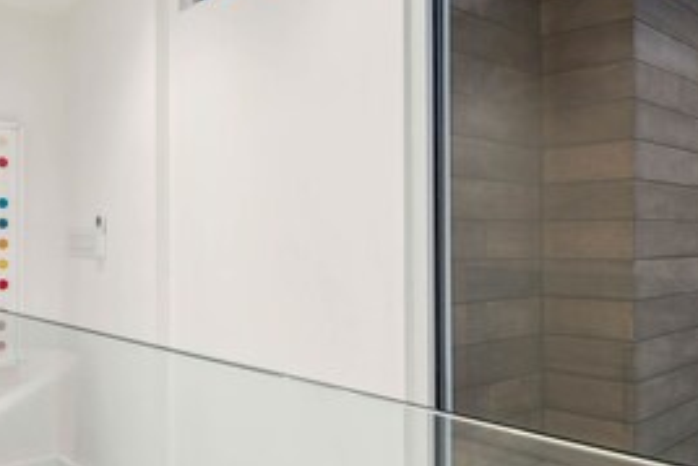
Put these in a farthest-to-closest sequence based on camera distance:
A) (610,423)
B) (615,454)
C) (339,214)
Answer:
(339,214) > (610,423) > (615,454)

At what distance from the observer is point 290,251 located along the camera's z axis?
234 centimetres

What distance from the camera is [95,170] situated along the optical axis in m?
3.43

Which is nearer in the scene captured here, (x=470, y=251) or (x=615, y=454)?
(x=615, y=454)

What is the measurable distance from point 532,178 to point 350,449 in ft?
2.71

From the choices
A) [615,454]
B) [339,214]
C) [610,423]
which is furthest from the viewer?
[339,214]

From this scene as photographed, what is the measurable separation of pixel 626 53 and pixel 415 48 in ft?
1.69

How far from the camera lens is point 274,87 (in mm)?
2410

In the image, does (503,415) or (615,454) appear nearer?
(615,454)

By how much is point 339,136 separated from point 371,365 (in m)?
0.70

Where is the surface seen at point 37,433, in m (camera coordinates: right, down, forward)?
(-0.88, 0.57, 1.86)

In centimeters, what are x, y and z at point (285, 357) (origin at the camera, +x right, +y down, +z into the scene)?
(-23, 42, 236)

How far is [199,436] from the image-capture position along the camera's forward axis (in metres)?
1.85

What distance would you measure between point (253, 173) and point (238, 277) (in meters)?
0.39

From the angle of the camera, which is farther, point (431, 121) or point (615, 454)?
point (431, 121)

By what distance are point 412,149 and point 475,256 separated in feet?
1.11

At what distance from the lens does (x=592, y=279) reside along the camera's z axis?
70.8 inches

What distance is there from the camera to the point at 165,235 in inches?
116

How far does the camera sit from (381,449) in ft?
5.49

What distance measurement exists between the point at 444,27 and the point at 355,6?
11.0 inches

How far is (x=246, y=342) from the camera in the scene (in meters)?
2.52

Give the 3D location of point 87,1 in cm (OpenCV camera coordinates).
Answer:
(-140, -123, 352)

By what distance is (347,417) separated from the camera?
1.69m
